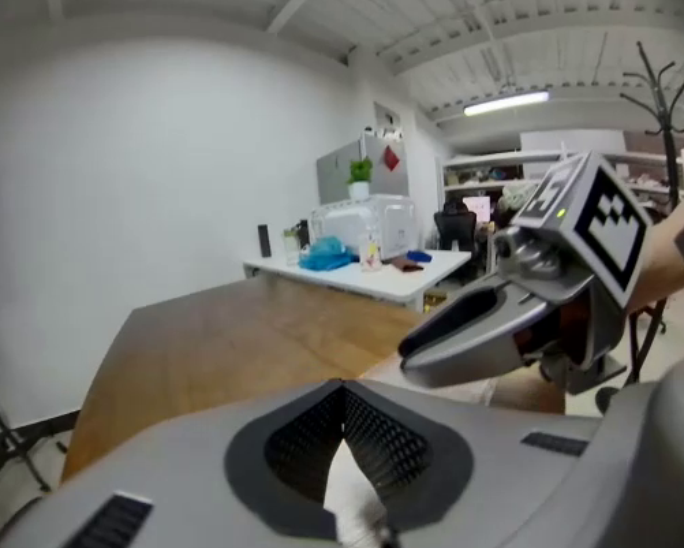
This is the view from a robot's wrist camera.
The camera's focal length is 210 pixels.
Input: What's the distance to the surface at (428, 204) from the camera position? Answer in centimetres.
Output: 280.7 cm
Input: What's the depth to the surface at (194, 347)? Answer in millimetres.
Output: 306 mm
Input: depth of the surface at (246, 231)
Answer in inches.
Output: 48.0 in
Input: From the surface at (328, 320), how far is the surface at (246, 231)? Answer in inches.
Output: 42.1 in
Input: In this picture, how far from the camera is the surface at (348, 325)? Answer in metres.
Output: 0.371 m
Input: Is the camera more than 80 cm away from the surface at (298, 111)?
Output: yes
